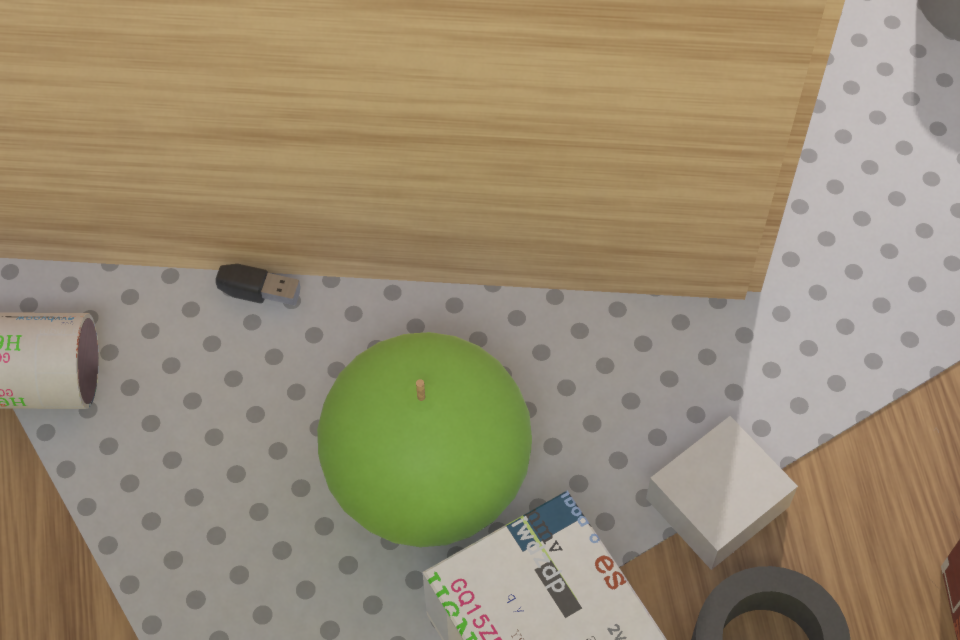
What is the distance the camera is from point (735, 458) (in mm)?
576

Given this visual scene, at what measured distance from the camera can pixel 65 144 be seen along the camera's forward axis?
0.563 metres

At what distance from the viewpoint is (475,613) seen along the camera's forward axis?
1.725 ft

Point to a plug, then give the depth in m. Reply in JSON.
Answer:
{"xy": [256, 284], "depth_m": 0.616}

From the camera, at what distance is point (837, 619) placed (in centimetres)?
55.1

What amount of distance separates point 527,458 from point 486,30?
0.142 m

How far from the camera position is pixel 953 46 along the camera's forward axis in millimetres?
676

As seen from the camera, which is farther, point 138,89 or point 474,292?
point 474,292

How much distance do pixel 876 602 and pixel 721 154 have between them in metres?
0.158

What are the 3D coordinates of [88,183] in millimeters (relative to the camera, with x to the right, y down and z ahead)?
(-132, -46, 584)

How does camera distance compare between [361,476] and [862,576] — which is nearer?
[361,476]

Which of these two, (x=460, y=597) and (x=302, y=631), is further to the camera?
(x=302, y=631)

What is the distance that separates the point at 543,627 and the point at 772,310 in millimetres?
162

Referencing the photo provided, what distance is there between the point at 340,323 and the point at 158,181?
8.5cm

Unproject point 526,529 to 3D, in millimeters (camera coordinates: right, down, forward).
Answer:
(14, 65, 538)

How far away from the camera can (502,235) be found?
1.954 ft

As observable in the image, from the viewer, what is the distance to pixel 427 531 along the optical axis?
54.4cm

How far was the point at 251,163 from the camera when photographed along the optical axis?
0.565 m
